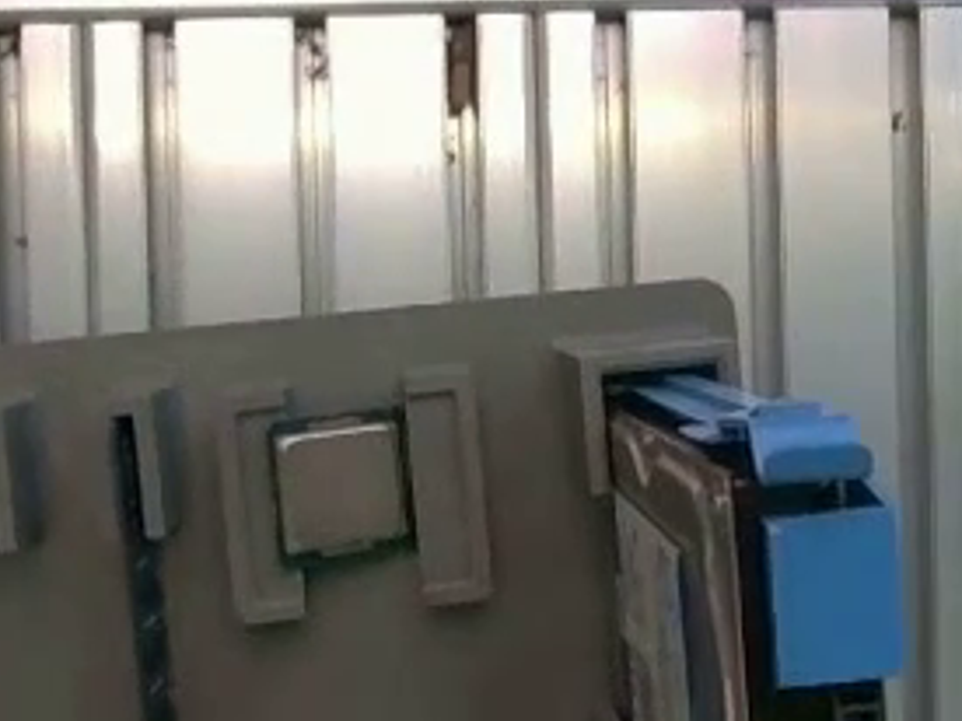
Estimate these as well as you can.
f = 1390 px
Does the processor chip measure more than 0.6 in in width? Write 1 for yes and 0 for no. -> 1
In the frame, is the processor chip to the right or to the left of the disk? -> Left
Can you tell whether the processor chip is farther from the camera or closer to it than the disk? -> Farther
